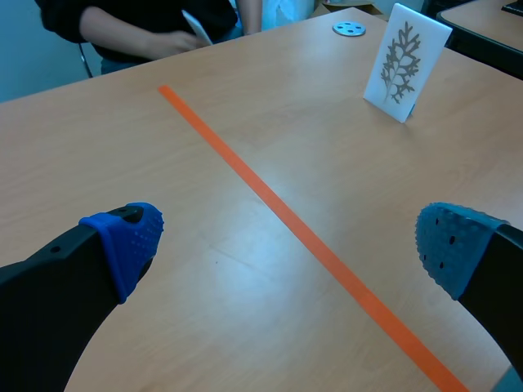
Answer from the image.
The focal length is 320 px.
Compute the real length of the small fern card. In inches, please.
5.6 in.
